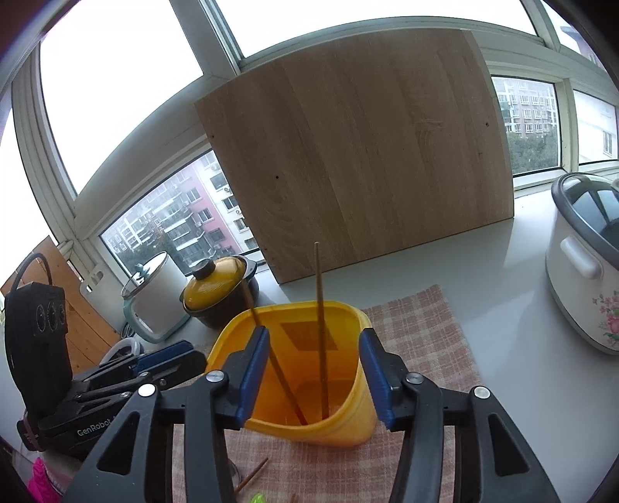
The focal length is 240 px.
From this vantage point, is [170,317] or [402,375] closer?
[402,375]

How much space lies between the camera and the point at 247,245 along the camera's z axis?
2.057ft

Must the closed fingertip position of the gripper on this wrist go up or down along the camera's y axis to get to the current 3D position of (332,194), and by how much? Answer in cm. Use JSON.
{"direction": "up", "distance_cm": 16.7}

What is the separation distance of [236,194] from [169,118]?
0.237 m

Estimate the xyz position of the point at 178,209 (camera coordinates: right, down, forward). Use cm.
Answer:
(-36.2, -16.2, 56.1)

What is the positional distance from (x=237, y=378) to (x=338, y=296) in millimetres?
340

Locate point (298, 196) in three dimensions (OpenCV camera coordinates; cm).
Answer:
(-2.3, -12.7, 40.6)

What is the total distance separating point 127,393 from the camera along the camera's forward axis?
0.302 feet

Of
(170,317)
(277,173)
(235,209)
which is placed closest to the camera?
(277,173)

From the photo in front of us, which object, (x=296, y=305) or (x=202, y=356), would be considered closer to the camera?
(x=202, y=356)

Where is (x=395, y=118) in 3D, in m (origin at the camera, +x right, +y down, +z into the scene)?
(0.139, -0.249, 0.318)

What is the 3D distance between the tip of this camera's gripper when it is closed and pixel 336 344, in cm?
11.8

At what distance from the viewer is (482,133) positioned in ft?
0.988

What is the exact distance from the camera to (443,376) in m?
0.231

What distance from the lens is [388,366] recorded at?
0.086m

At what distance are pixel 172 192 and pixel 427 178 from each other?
0.598 m

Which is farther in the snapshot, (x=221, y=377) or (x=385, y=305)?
(x=385, y=305)

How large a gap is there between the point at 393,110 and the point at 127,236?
0.806 m

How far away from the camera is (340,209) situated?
1.351ft

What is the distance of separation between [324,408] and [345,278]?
0.821 feet

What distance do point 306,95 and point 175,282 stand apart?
1.595ft

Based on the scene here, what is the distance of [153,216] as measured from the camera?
0.569 metres

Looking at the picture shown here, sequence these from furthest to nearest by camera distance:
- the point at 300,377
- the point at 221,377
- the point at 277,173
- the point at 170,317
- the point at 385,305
the point at 170,317 > the point at 277,173 > the point at 385,305 > the point at 300,377 > the point at 221,377

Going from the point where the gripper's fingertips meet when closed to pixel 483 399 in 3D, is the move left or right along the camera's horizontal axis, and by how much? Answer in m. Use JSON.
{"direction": "right", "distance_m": 0.060}

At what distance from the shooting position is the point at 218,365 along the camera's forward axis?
0.202m

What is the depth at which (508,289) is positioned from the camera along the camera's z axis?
27.0 cm

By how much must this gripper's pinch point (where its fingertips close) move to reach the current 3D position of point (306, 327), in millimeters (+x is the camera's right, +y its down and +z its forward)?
(-5, 22, 102)
